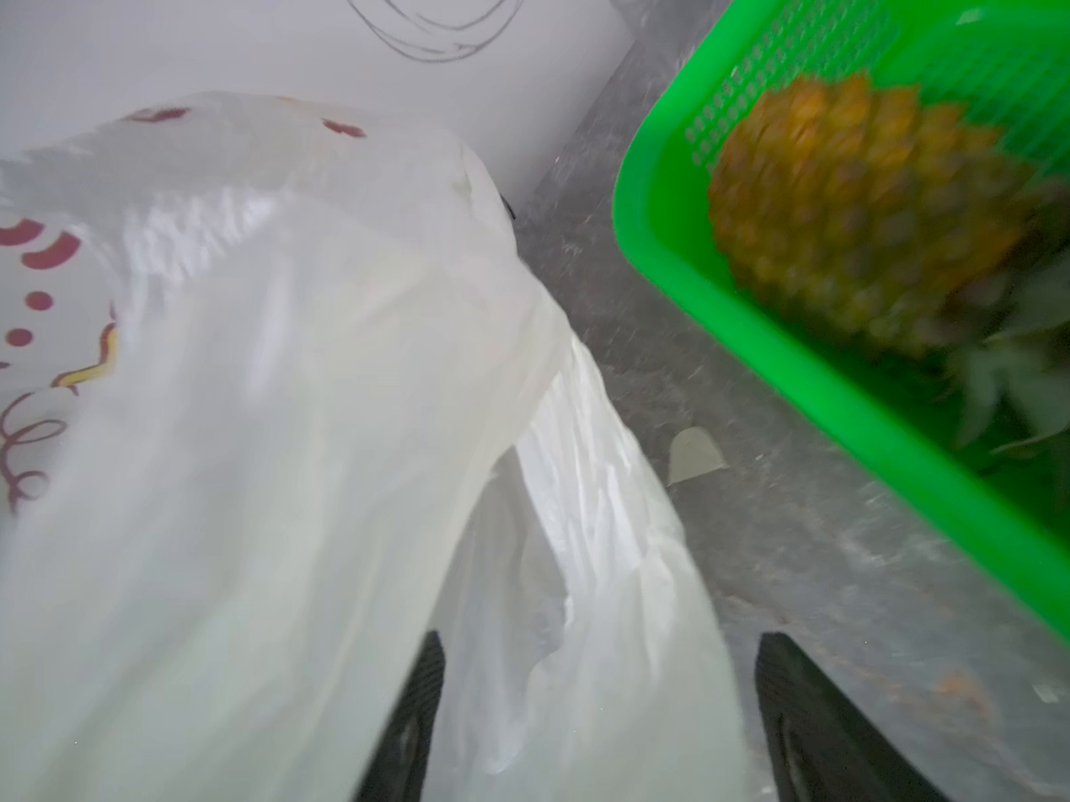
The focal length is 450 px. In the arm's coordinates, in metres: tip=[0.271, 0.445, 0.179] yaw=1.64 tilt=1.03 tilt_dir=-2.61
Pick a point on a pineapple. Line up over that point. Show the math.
Pineapple: pixel (874, 204)
Spot straight below the gripper: (805, 632)
Offset right in the image ~ 0.070 m
Offset up in the image ~ 0.137 m
Image right, in the arm's axes = (cos(yaw), sin(yaw)) = (cos(1.64), sin(1.64)) = (-0.069, 0.998)
Image up, in the arm's axes = (-sin(yaw), cos(yaw)) = (-0.998, -0.069)
Move = offset right * image right + offset up * image up = 0.070 * (-0.069, 0.998) + 0.137 * (-0.998, -0.069) = (-0.142, 0.060) m
Goal = tip + move = (0.271, 0.445) + (-0.142, 0.060) = (0.129, 0.505) m
Distance to move = sqrt((-0.142)**2 + 0.060**2) = 0.154 m
Lined up before moving (within 0.02 m)? 0.154 >= 0.02, so no
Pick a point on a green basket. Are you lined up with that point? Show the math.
Green basket: pixel (1008, 57)
Spot straight below the gripper: (805, 632)
Offset right in the image ~ 0.146 m
Offset up in the image ~ 0.262 m
Image right, in the arm's axes = (cos(yaw), sin(yaw)) = (cos(1.64), sin(1.64)) = (-0.069, 0.998)
Image up, in the arm's axes = (-sin(yaw), cos(yaw)) = (-0.998, -0.069)
Move = offset right * image right + offset up * image up = 0.146 * (-0.069, 0.998) + 0.262 * (-0.998, -0.069) = (-0.272, 0.128) m
Goal = tip + move = (0.271, 0.445) + (-0.272, 0.128) = (-0.001, 0.573) m
Distance to move = sqrt((-0.272)**2 + 0.128**2) = 0.301 m
Lined up (within 0.02 m)? 0.301 >= 0.02, so no
